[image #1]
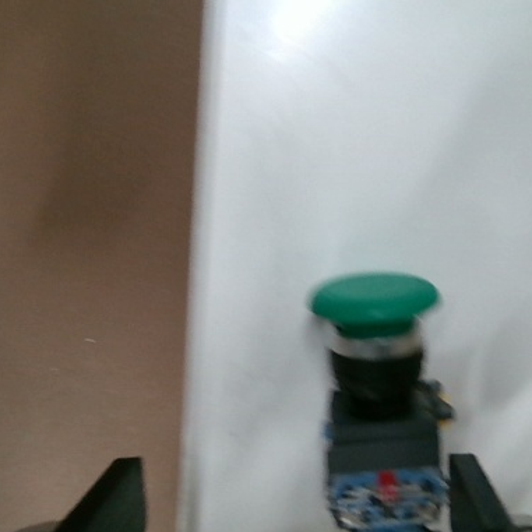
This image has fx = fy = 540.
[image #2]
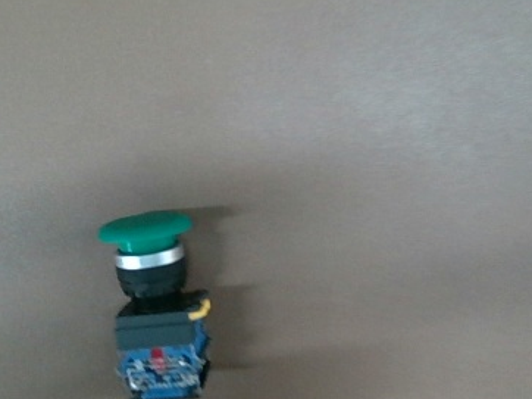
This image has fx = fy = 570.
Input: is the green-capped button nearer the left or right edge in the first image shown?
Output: Right.
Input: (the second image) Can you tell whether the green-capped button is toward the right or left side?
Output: Left.
